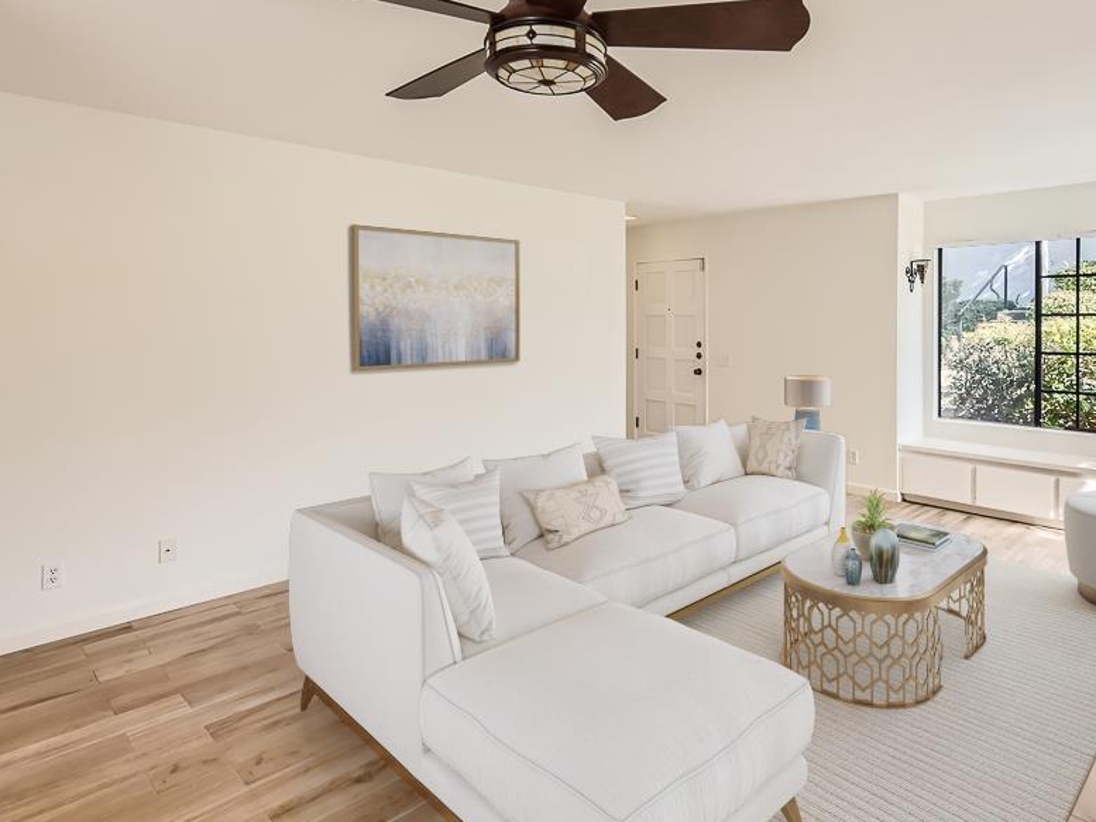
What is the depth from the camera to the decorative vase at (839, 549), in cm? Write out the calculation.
Edge pixels: (847, 528), (834, 574)
Real size across the view ≈ 20.8 cm
Apparent size = √((847 − 834)² + (574 − 528)²) = 48 px
Focal length ≈ 700 px
Distance = focal length × real size ÷ apparent size = 700 × 20.8 ÷ 48 = 303.3 cm
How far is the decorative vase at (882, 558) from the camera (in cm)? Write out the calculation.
Edge pixels: (884, 526), (884, 584)
Real size across the view ≈ 23.7 cm
Apparent size = 584 − 526 = 58 px
Distance = focal length × real size ÷ apparent size = 700 × 23.7 ÷ 58 = 286.0 cm
